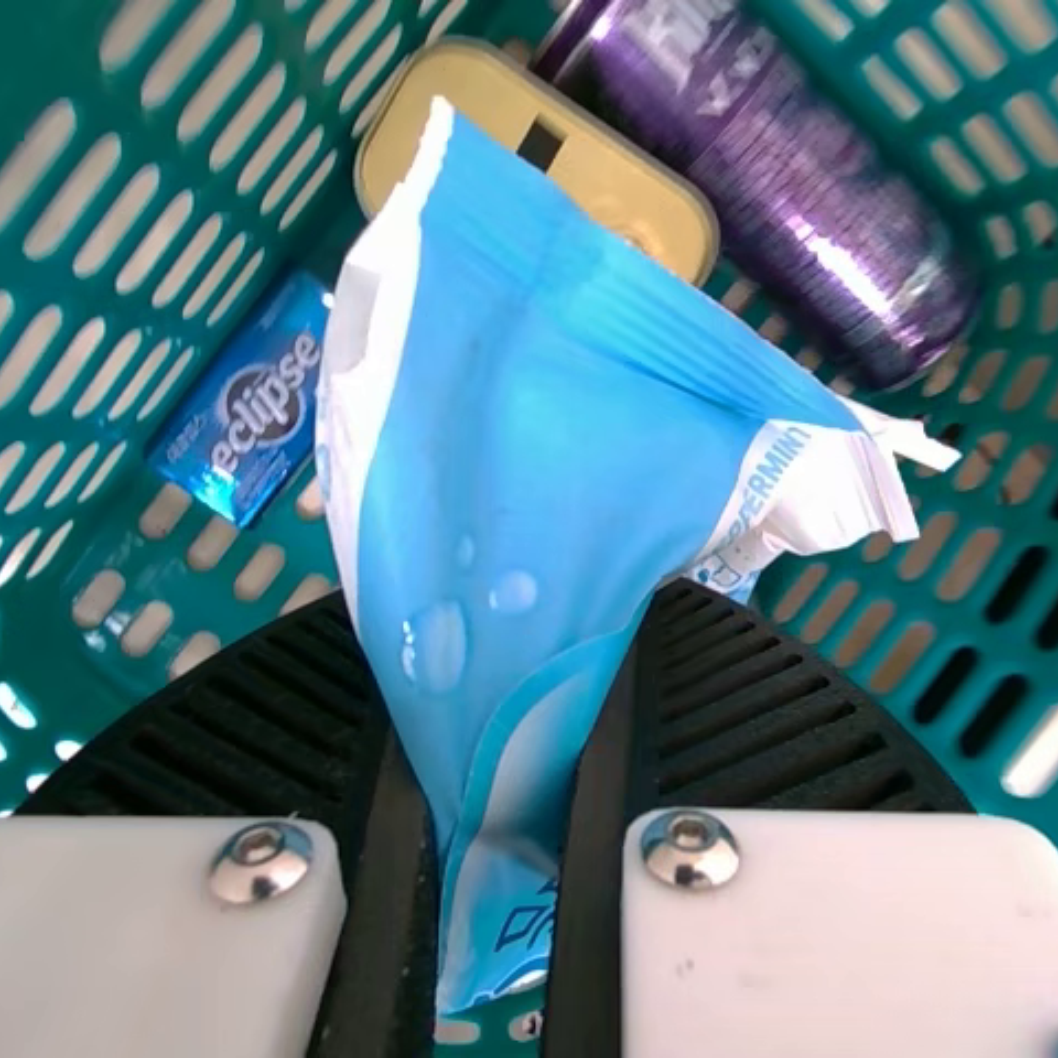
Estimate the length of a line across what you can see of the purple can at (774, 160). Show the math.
Physical span ≈ 4.5 cm
Endpoints: (719, 217), (830, 104)
Span in the image = √((830 − 719)² + (217 − 104)²) = 158 px
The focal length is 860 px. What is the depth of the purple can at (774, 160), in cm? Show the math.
Distance = focal length × physical span ÷ span in the image = 860 × 4.5 ÷ 158 = 24.5 cm
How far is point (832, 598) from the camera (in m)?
0.28
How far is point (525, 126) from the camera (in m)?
0.24
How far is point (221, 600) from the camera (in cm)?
29.1
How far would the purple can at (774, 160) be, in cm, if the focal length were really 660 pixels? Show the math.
Distance = focal length × physical span ÷ span in the image = 660 × 4.5 ÷ 158 = 18.8 cm
